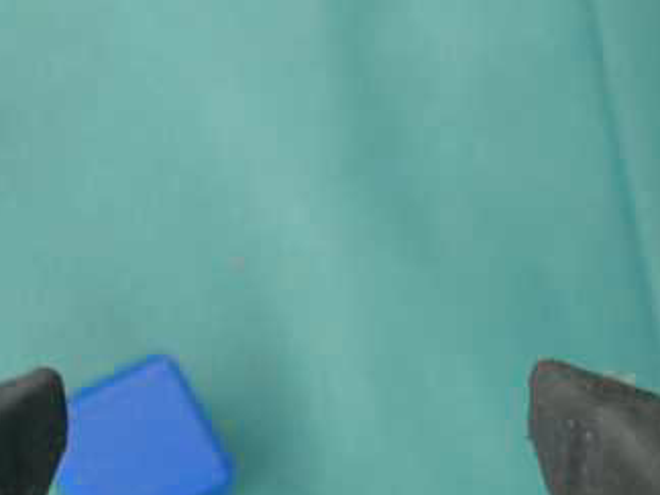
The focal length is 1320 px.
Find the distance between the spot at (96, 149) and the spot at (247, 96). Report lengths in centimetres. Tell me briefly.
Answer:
Measured point to point, the spot at (96, 149) and the spot at (247, 96) are 4.8 centimetres apart.
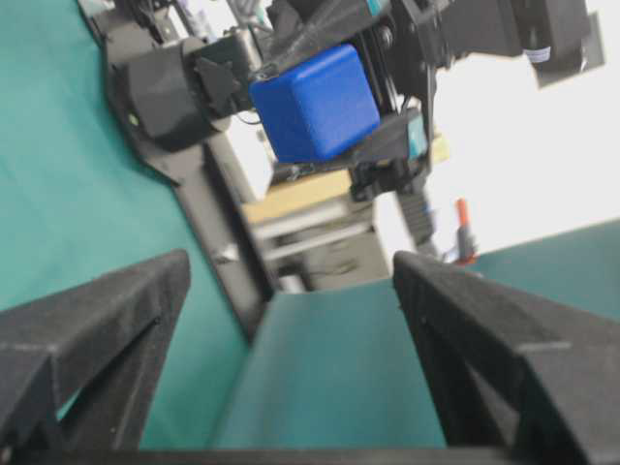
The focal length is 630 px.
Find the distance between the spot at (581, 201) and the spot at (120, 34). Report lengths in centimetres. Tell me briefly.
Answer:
Measured point to point, the spot at (581, 201) and the spot at (120, 34) are 244.5 centimetres apart.
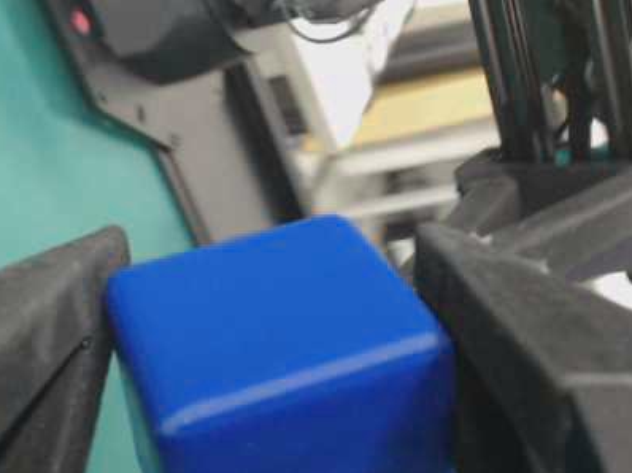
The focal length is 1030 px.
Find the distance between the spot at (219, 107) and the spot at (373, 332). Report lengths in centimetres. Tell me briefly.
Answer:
Measured point to point, the spot at (219, 107) and the spot at (373, 332) are 54.2 centimetres apart.
